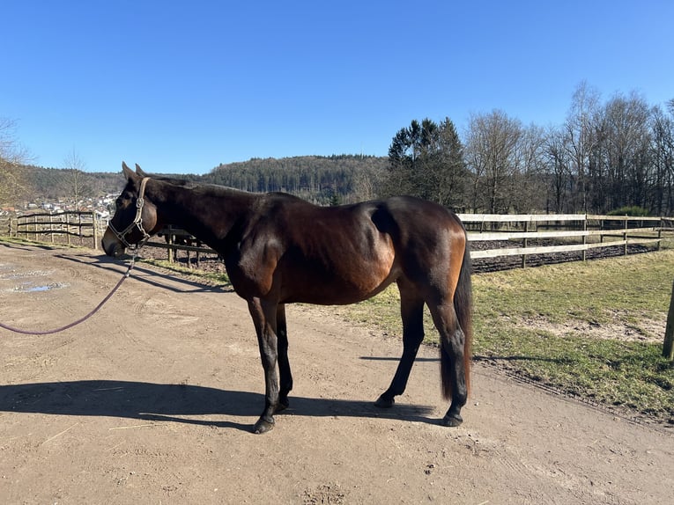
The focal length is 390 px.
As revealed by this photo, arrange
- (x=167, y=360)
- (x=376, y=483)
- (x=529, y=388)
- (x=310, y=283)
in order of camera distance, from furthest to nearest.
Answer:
(x=167, y=360) > (x=529, y=388) > (x=310, y=283) > (x=376, y=483)

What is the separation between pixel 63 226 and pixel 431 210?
28669 millimetres

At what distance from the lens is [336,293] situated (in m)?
3.25

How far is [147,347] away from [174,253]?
9.88 m

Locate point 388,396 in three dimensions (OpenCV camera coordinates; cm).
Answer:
(47, 132, 355)

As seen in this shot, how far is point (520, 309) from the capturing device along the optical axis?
22.8 feet

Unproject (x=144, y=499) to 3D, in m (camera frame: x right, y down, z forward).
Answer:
(-1.16, 1.50, 2.35)

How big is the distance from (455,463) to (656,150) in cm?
5057

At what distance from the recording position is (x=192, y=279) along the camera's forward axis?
10.1 meters

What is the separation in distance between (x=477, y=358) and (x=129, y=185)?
4.22 m

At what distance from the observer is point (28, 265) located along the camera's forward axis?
496 inches

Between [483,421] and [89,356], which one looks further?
[89,356]

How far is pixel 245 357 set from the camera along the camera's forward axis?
4.81 metres

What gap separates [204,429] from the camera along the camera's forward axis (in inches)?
125

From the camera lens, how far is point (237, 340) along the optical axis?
213 inches

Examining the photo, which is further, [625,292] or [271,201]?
[625,292]

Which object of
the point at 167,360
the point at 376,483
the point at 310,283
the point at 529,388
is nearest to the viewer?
the point at 376,483

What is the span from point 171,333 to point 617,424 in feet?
17.6

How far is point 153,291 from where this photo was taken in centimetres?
853

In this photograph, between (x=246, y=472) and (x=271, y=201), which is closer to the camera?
(x=246, y=472)

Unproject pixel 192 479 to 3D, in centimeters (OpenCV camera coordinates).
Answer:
(-95, 148, 254)

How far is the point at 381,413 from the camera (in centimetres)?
346

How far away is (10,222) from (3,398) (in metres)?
27.1
